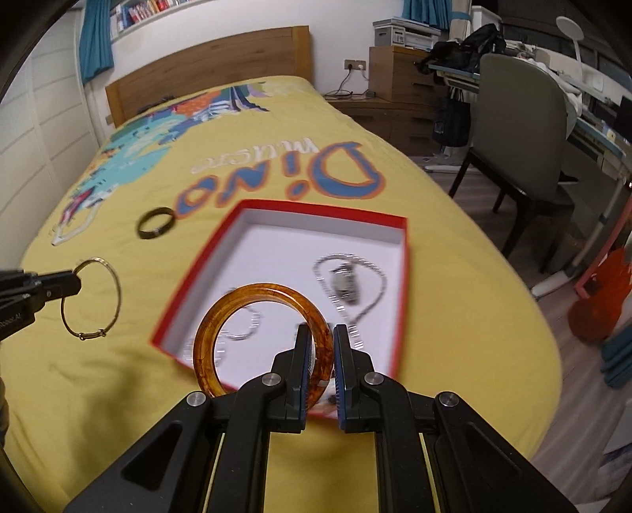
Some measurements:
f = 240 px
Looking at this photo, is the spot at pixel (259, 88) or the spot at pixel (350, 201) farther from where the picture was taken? spot at pixel (259, 88)
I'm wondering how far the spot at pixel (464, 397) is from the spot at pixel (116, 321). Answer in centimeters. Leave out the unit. 38.1
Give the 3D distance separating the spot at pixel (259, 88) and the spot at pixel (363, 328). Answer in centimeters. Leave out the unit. 137.1
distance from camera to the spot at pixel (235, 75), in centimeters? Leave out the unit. 119.1
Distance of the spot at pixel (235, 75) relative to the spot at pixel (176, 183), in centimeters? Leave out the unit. 142.2
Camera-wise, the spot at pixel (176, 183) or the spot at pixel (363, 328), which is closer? spot at pixel (363, 328)
